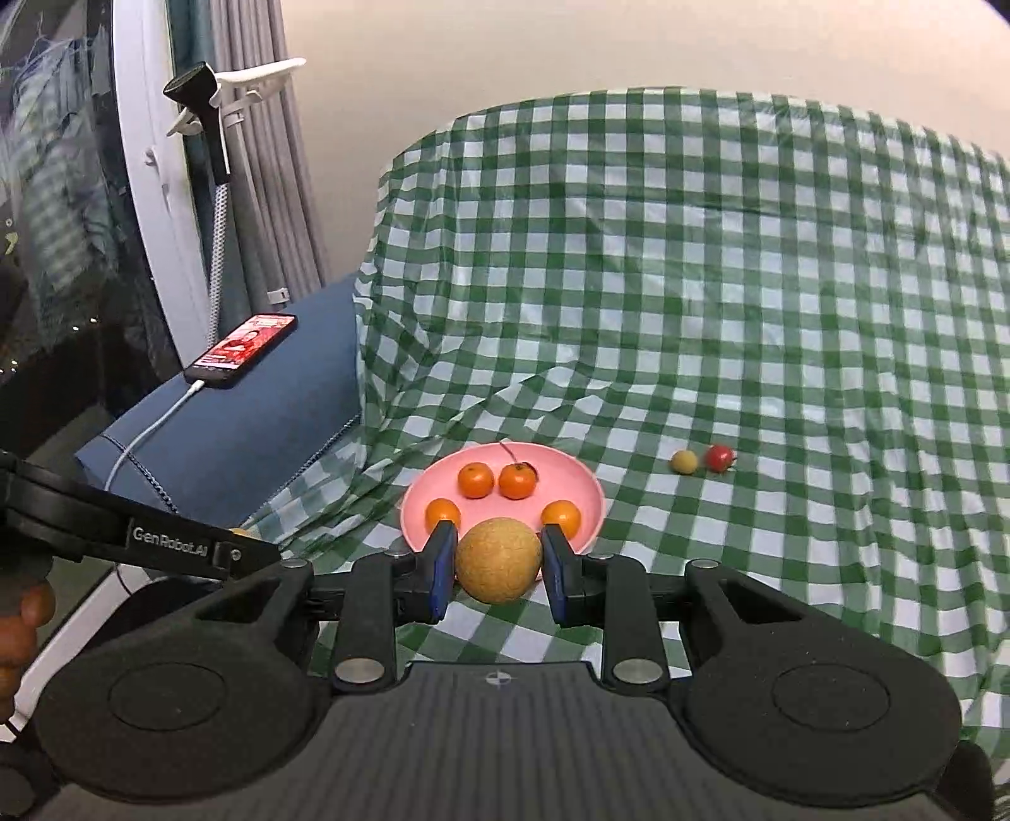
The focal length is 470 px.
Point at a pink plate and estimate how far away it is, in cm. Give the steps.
Location: (566, 477)
Endpoints: (405, 496), (604, 497)
Size in the image = sqrt((604 - 405)^2 + (497 - 496)^2) = 199 px
Actual size ≈ 20.1 cm
Depth = focal length * actual size / size in the image = 470 * 20.1 / 199 = 47.5 cm
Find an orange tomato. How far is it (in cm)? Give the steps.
Location: (559, 508)
Endpoints: (545, 506), (579, 526)
Size in the image = sqrt((579 - 545)^2 + (526 - 506)^2) = 39 px
Actual size ≈ 3.6 cm
Depth = focal length * actual size / size in the image = 470 * 3.6 / 39 = 43.4 cm
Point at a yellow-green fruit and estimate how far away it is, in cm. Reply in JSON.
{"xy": [499, 551], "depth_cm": 12.4}
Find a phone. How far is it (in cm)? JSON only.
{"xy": [219, 366], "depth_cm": 45.2}
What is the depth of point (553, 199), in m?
0.682
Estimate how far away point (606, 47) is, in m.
0.638
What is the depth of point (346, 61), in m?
0.822
